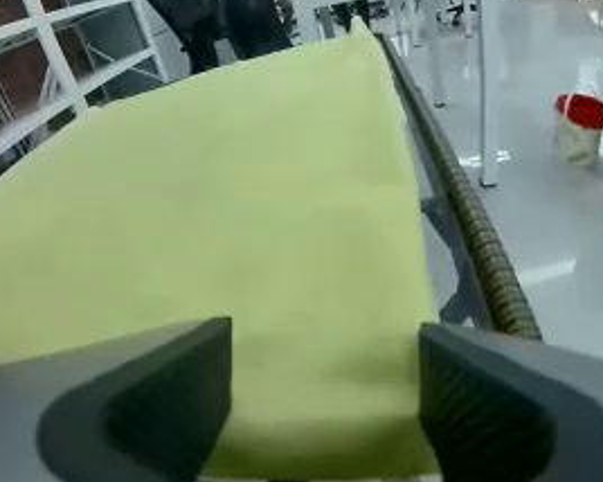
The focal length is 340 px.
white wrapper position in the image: Not found
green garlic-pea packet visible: 0
desk position in the image: (x=482, y=266)
